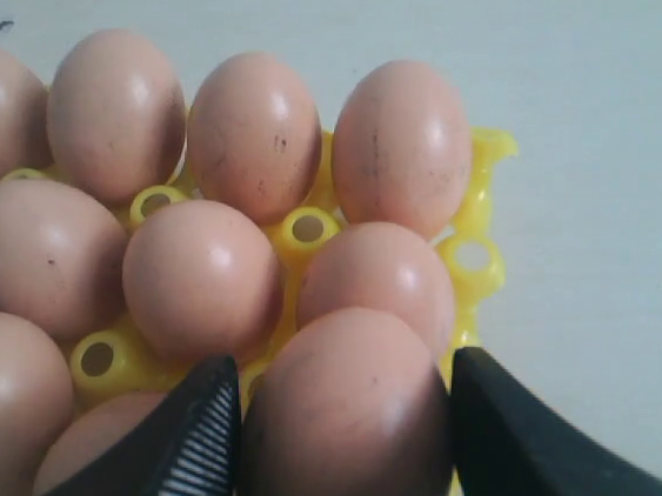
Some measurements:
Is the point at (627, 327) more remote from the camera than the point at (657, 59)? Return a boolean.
false
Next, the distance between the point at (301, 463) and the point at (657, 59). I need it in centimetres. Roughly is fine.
roughly 23 cm
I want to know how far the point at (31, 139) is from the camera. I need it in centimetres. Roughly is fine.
19 cm.
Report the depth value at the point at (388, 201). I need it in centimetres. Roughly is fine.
It's roughly 15 cm from the lens.
